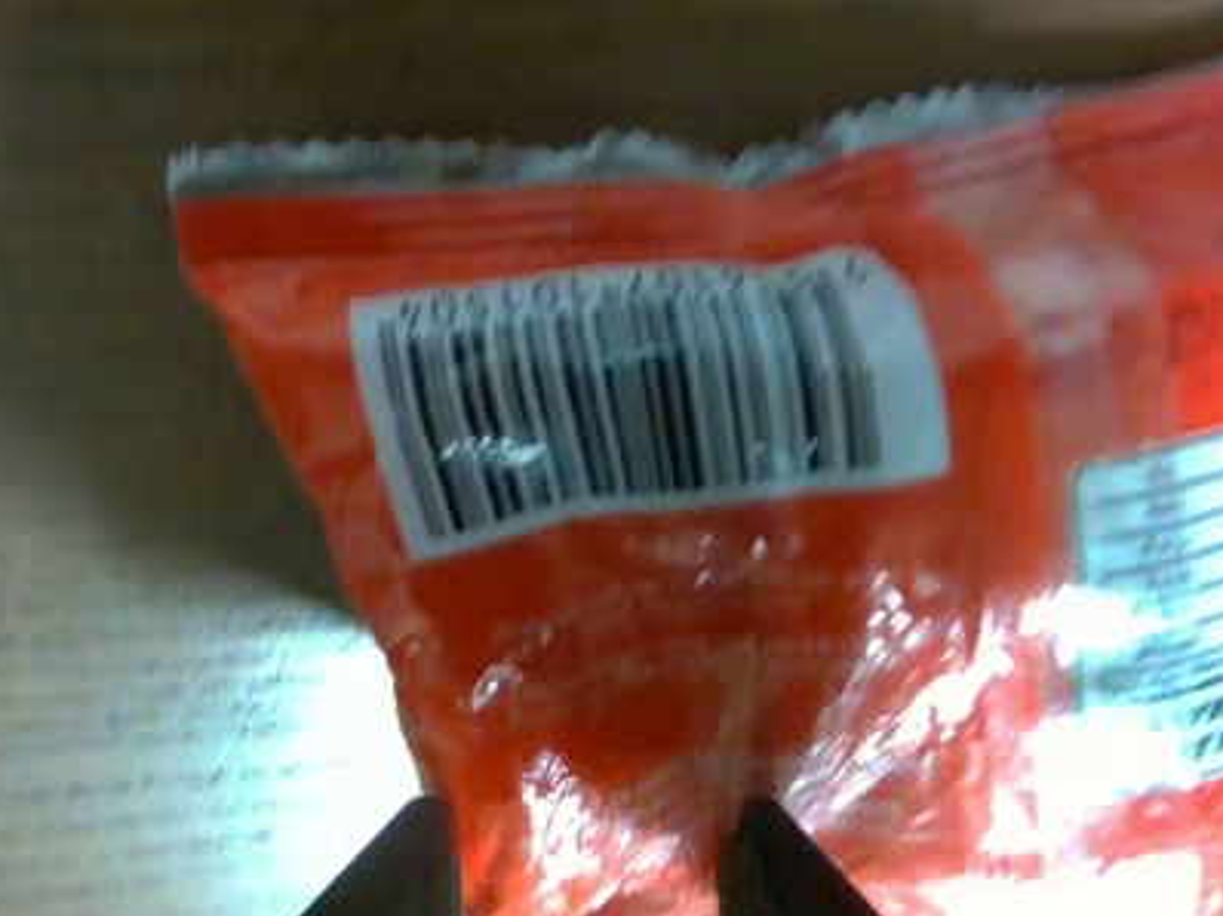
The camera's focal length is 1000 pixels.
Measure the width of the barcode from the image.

1.9 centimeters or so.

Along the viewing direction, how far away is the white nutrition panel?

About 8.8 centimeters.

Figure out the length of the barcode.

Probably 4.5 centimeters.

